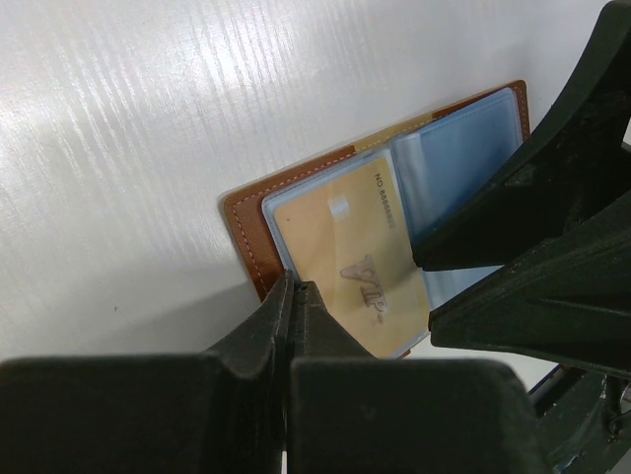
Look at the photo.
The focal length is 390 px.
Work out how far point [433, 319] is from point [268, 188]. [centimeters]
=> ~8 centimeters
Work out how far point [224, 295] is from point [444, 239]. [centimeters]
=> ~10 centimeters
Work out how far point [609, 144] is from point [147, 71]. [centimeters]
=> ~17 centimeters
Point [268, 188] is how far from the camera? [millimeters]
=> ~142 millimeters
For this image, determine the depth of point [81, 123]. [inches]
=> ~4 inches
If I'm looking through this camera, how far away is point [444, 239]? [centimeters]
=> ~17 centimeters
